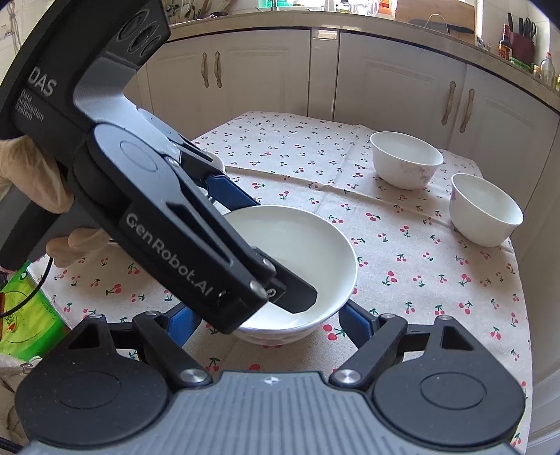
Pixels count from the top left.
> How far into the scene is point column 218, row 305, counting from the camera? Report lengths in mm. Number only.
74
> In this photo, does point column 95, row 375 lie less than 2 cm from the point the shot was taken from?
no
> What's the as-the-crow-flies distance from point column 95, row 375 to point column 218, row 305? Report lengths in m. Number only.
0.041
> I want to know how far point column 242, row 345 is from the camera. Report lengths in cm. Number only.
16.9
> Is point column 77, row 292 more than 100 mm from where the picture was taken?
yes
